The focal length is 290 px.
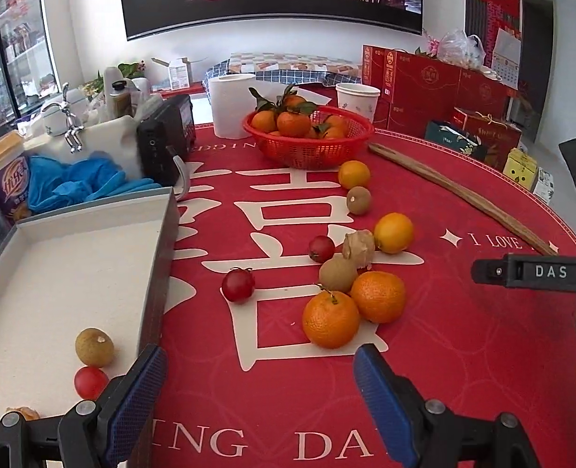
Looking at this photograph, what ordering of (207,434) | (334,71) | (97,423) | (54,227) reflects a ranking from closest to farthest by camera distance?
(97,423) < (207,434) < (54,227) < (334,71)

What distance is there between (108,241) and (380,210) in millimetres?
274

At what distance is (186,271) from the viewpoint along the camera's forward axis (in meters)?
0.221

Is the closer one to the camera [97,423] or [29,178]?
[97,423]

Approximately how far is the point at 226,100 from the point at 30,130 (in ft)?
1.002

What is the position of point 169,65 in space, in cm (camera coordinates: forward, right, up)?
(141.6, -66.5, 104.0)

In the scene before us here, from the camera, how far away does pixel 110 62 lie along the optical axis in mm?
1439

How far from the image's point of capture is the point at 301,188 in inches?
12.48

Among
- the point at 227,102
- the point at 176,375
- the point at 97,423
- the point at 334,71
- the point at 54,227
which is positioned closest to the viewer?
the point at 97,423

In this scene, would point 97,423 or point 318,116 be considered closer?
point 97,423

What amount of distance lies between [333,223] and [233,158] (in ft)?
0.610

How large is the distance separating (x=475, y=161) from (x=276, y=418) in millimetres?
516

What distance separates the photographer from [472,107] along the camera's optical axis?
127.2 centimetres

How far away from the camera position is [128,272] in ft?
0.691

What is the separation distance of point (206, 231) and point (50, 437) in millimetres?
225

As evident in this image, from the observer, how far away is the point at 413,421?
0.061 meters

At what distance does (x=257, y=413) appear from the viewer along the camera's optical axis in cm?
13.8

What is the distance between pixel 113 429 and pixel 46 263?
26.0 cm

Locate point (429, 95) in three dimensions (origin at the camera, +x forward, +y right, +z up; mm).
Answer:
(1245, 739, 731)

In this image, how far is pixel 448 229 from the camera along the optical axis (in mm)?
271

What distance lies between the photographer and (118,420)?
5.6cm

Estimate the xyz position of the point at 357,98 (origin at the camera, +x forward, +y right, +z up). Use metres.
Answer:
(0.399, 0.108, 0.208)

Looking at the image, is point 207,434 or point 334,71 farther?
point 334,71
